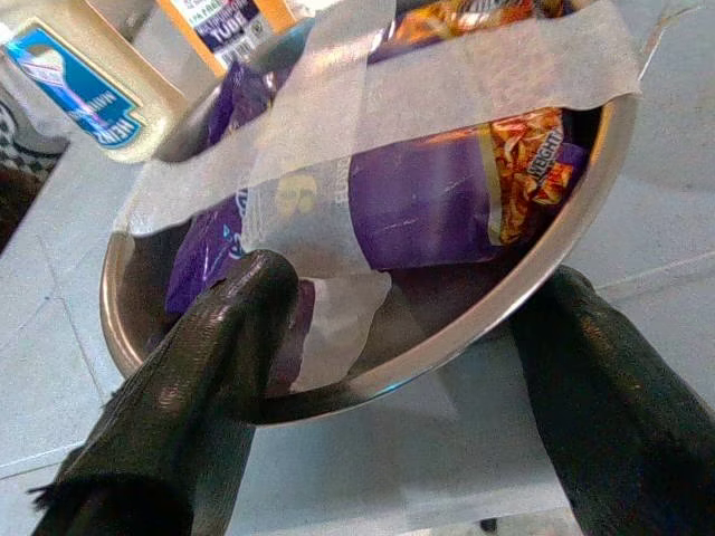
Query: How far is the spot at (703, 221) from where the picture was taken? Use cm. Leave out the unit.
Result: 9.9
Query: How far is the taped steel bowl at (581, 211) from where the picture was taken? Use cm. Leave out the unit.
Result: 8.0
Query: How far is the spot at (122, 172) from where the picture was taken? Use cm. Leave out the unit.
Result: 28.4
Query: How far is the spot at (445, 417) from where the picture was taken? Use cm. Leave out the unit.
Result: 10.1
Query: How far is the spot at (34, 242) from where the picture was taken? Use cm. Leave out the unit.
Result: 29.1
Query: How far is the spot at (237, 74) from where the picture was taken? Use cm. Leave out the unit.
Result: 16.1
